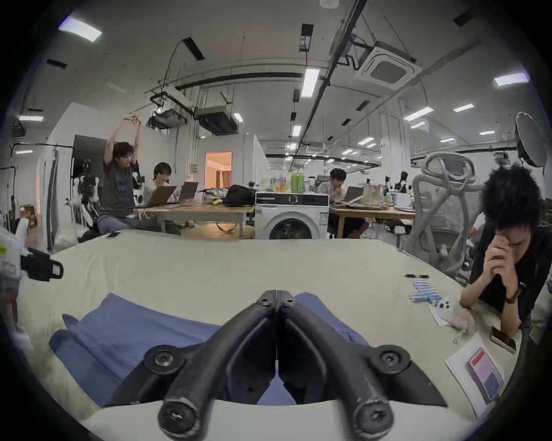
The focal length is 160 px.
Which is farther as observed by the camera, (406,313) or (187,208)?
(187,208)

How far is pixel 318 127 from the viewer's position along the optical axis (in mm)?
7233

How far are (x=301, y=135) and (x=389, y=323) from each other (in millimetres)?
8154

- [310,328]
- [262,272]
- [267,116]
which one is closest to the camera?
[310,328]

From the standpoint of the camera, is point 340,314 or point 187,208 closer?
point 340,314

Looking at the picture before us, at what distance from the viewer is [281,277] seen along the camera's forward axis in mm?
529

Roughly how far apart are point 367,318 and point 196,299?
44.2cm

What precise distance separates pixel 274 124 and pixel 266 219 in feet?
23.461

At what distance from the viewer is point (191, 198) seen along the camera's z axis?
1420 mm

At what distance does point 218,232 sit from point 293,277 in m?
1.243

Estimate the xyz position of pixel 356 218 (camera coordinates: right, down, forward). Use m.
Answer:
(1.015, -0.022, 1.910)

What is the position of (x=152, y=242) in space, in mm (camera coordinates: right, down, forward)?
(-707, 127, 763)

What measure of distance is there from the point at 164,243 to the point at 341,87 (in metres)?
7.082

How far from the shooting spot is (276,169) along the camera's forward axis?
7.728 meters

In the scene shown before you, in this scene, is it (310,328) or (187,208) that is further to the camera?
(187,208)

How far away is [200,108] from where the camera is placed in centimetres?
474.1

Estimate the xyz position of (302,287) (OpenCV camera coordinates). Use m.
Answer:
(0.081, 0.204, 0.468)

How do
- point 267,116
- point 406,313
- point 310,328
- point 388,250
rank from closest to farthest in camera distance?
point 310,328 → point 406,313 → point 388,250 → point 267,116

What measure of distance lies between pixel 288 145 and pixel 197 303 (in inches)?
323.53

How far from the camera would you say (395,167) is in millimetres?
4917

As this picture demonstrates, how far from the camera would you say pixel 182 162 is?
16.832 ft

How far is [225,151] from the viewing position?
573.8 cm

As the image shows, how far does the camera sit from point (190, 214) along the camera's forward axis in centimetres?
108.6
